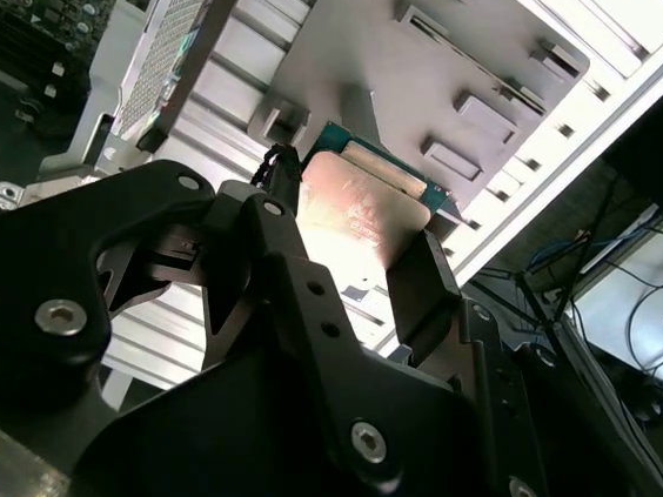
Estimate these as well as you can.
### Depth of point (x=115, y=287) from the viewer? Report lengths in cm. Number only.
9.5

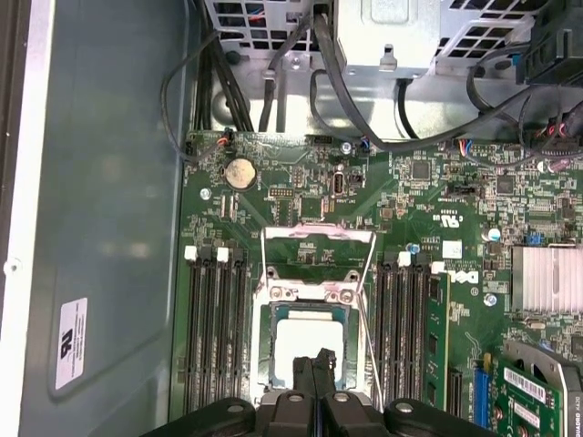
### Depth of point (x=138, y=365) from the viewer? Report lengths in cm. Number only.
19.6

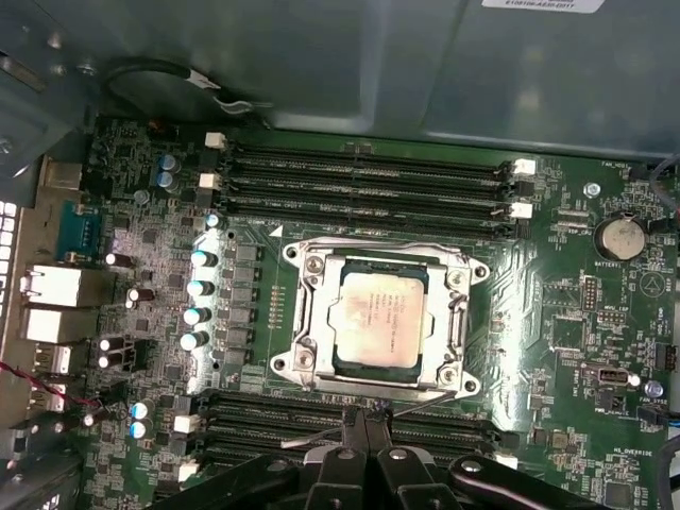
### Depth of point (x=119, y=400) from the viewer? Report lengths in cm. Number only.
21.0

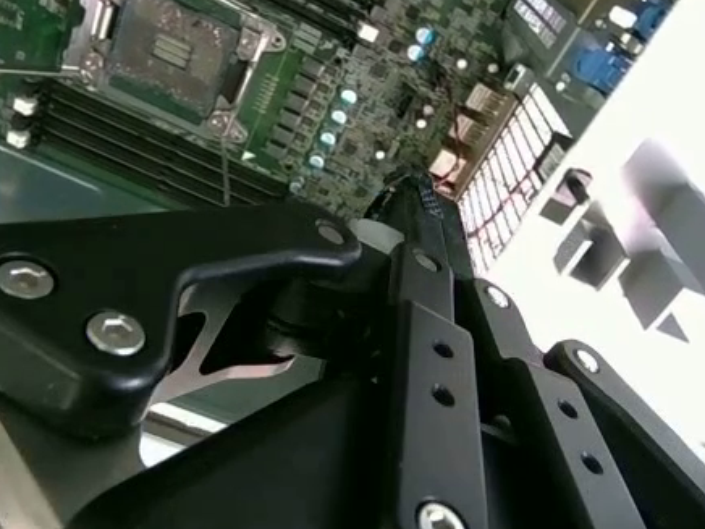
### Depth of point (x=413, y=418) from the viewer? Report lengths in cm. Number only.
7.9

